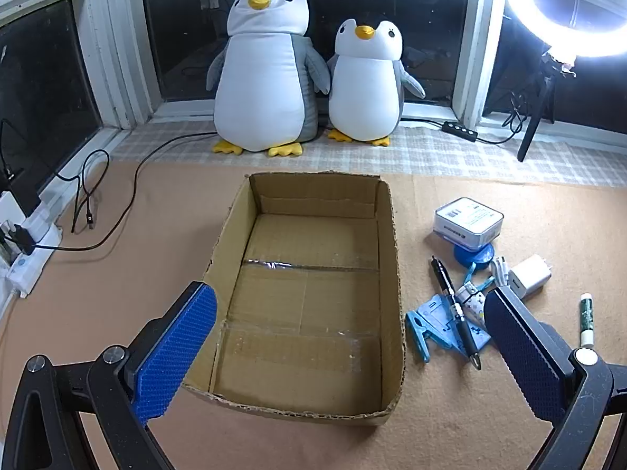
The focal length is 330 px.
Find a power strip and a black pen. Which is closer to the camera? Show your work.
Power strip: at (453, 125), depth ≈ 58.9 cm
Black pen: at (461, 326), depth ≈ 28.1 cm
Comparison: 28.1 < 58.9
Closer: black pen
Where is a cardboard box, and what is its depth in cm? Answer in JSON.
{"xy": [306, 340], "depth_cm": 27.8}
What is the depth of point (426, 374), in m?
0.259
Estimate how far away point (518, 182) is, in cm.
47.8
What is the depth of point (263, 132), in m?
0.489
